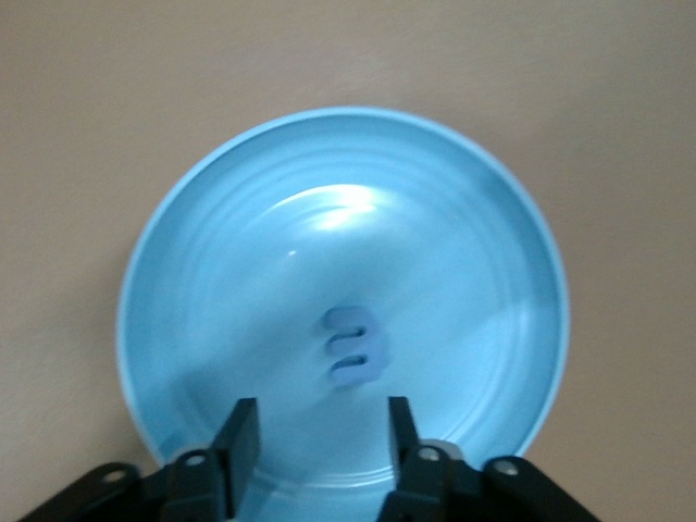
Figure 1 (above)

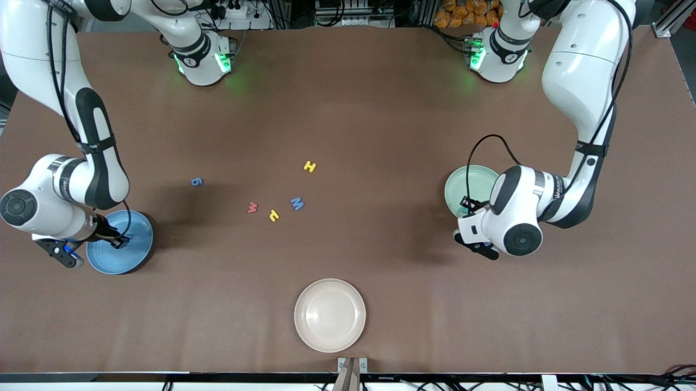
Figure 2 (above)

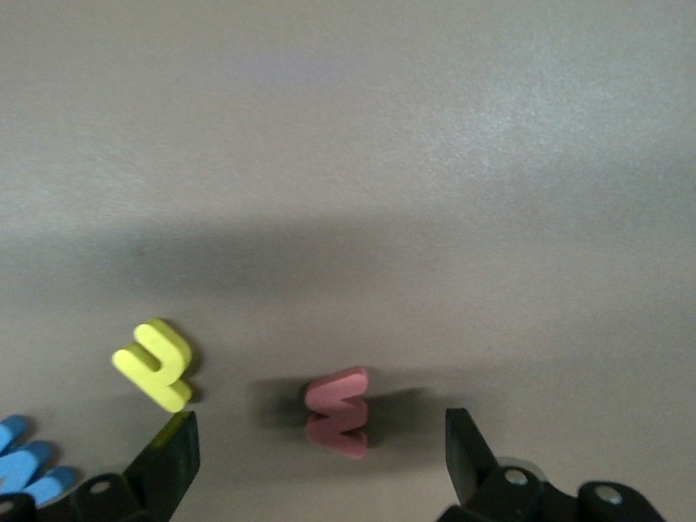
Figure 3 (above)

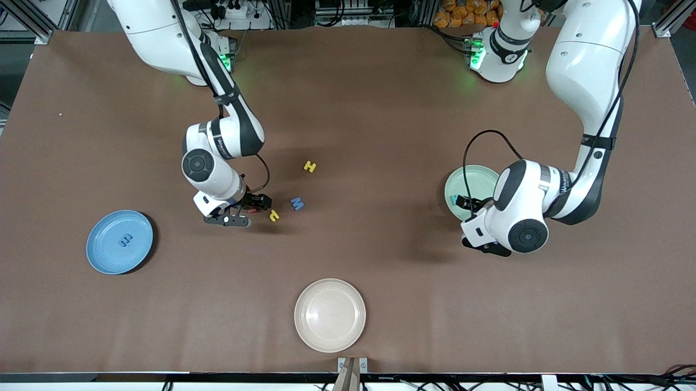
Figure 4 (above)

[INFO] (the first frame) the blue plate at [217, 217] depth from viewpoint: 18.3 cm
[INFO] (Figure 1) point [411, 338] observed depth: 20.4 cm
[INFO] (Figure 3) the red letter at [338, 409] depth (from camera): 16.3 cm
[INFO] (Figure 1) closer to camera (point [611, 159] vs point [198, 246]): point [198, 246]
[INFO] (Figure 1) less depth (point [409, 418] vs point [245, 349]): point [409, 418]
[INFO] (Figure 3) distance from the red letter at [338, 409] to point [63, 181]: 13.8 cm
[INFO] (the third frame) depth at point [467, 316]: 16.3 cm
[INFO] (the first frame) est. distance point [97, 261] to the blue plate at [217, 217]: 6.1 cm
